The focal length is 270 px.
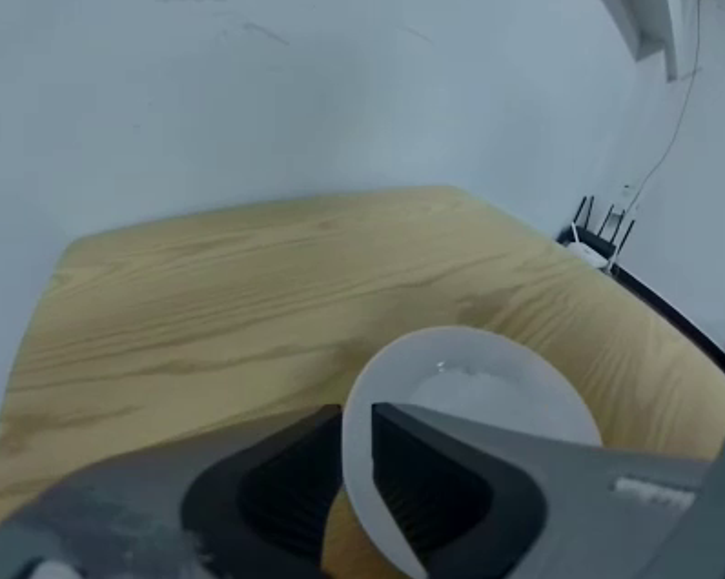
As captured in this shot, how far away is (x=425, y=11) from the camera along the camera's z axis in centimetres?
26.7

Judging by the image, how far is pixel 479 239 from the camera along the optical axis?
31.4cm

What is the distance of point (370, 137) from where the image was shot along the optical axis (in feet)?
1.163

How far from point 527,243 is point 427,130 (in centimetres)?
23.4

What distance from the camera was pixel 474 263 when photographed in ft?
0.901

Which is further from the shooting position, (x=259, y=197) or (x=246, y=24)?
(x=259, y=197)

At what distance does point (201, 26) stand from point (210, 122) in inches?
4.05

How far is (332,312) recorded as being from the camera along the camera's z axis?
0.671ft

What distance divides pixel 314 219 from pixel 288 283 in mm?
113

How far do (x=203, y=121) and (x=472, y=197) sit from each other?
0.406 metres

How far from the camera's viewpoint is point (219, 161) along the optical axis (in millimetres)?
274

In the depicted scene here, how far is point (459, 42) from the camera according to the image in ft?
1.048

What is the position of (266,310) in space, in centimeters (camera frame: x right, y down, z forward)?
(-7.1, 1.6, 19.8)

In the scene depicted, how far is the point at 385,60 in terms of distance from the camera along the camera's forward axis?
0.961 ft

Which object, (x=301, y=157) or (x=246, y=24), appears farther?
(x=301, y=157)

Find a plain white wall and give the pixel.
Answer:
(217,11)

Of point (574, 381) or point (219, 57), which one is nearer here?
point (574, 381)

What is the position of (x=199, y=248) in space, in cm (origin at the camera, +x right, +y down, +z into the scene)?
(-15.9, -3.8, 24.1)
